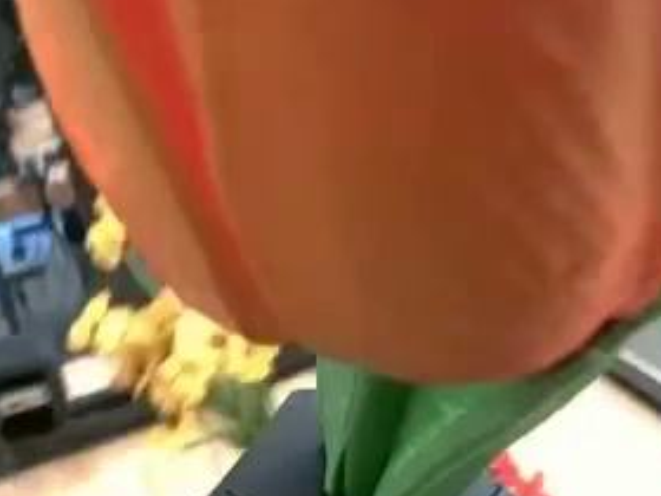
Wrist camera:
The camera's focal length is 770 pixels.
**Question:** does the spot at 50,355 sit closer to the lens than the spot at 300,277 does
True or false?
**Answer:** false

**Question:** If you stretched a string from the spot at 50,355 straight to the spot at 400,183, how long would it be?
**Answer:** 0.318 m

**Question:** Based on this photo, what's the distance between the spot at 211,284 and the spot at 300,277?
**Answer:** 0.008 m

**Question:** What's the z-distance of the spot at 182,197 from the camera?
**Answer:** 0.063 m

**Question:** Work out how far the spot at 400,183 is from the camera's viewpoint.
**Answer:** 0.059 m

